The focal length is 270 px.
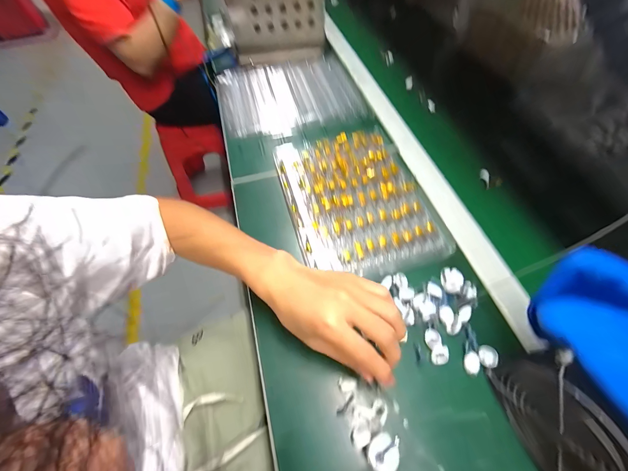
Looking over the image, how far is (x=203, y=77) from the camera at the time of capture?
878 millimetres

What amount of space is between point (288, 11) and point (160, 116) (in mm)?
664

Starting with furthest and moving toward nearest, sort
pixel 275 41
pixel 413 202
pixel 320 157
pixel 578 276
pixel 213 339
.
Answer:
pixel 275 41 → pixel 213 339 → pixel 320 157 → pixel 413 202 → pixel 578 276

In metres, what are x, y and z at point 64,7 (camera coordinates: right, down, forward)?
(-0.635, -0.579, 0.699)

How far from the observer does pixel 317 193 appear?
41.4 centimetres

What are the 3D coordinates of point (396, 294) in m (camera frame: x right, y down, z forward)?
(0.102, 0.074, 0.340)

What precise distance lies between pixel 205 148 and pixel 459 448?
4.124 ft

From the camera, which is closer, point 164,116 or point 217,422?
point 217,422

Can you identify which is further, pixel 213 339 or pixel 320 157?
pixel 213 339

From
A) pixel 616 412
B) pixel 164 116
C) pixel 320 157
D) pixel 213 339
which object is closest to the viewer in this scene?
pixel 616 412

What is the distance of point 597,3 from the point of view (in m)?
0.224

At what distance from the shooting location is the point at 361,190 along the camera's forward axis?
1.370 ft

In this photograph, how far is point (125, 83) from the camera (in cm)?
91.3

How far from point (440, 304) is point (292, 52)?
65.1cm

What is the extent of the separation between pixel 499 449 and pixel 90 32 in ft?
3.974

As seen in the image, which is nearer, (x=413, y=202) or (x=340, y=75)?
(x=413, y=202)

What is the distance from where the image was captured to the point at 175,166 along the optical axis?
1207mm

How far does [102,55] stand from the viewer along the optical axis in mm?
836

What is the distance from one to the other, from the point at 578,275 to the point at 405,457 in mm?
222

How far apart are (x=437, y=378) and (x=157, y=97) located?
1.139 metres

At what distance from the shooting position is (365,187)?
41.9 centimetres

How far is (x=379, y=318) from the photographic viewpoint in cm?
23.8

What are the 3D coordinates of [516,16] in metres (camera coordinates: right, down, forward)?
(0.542, -0.585, 0.732)
